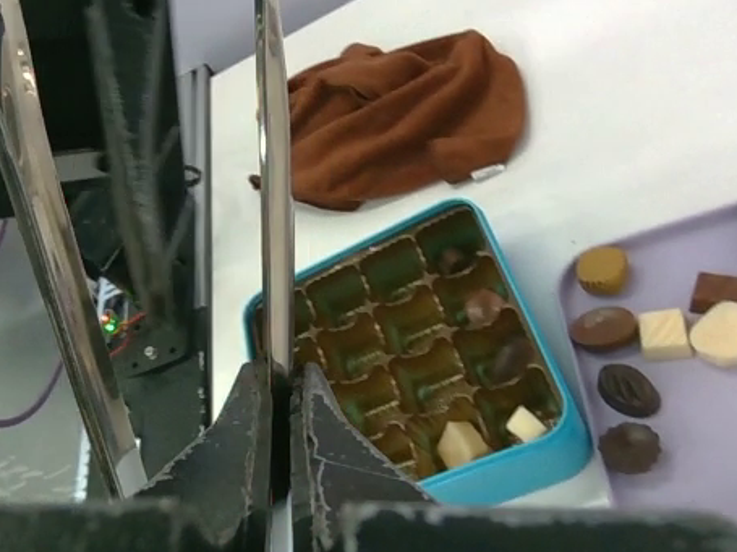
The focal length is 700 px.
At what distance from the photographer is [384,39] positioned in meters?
0.701

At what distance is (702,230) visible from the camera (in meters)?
0.452

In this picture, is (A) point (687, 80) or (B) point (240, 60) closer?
(A) point (687, 80)

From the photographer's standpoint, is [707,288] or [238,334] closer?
[707,288]

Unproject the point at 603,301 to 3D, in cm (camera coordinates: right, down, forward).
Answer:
(14.4, 1.6, 45.0)

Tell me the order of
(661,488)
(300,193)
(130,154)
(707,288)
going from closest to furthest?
1. (130,154)
2. (661,488)
3. (707,288)
4. (300,193)

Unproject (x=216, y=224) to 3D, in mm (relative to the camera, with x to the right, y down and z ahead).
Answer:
(-146, -49, 660)

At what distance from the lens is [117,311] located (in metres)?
0.636

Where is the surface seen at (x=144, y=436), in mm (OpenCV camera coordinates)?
(-182, 130, 549)

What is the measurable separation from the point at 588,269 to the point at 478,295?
0.068 m

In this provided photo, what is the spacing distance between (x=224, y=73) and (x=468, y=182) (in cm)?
37.8

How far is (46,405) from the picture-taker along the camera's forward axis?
0.625 meters

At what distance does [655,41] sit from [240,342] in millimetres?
392

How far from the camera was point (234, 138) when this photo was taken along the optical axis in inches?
28.46

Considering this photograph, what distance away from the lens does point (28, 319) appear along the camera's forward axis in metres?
0.708

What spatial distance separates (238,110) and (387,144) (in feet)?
0.800

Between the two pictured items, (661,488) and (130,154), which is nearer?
(130,154)

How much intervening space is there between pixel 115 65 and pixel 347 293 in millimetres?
351

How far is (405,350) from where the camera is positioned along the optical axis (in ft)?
1.572

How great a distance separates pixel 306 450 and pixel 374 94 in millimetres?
514

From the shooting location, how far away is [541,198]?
518 mm

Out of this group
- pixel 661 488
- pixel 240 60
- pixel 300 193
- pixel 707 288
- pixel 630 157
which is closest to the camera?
pixel 661 488

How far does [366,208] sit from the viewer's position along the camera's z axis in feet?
1.915
